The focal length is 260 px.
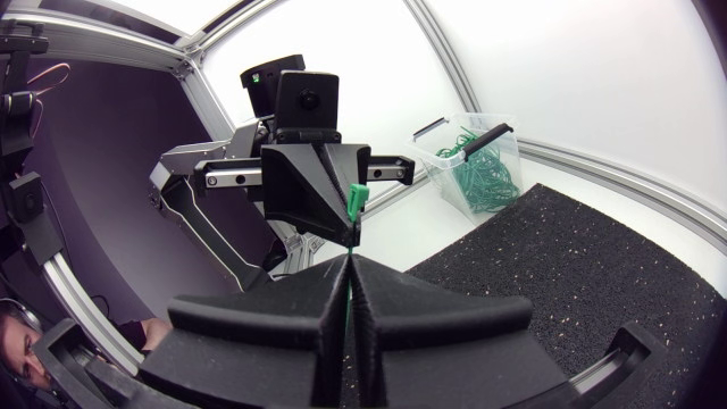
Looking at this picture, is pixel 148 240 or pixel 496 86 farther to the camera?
pixel 148 240

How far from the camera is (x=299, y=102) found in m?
0.185

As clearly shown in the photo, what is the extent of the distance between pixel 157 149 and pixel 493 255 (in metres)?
2.142

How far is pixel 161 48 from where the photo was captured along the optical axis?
46.2 centimetres

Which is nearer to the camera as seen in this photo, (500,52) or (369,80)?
(500,52)

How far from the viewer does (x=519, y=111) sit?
1.885ft

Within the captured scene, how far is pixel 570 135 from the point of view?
421mm

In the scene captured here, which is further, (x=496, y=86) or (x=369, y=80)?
(x=369, y=80)

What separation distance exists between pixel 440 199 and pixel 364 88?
1.315 feet

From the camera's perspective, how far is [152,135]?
5.019ft

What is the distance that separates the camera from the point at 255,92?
0.768 ft

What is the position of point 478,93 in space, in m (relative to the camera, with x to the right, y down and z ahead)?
(0.407, -0.317, 0.723)

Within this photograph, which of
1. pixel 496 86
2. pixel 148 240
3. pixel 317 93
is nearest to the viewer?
pixel 317 93

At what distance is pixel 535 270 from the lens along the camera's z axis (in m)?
0.303

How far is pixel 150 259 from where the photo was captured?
113.8cm

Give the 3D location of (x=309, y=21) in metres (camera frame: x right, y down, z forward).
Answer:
(-0.134, -0.528, 0.666)

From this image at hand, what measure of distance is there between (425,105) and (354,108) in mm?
228

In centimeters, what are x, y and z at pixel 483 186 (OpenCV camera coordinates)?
(25.7, -0.9, 46.5)

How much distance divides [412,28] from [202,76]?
2.255 feet

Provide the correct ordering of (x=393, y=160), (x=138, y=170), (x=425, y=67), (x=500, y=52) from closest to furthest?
1. (x=393, y=160)
2. (x=500, y=52)
3. (x=425, y=67)
4. (x=138, y=170)

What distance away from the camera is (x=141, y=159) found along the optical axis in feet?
4.416

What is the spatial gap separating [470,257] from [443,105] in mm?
548
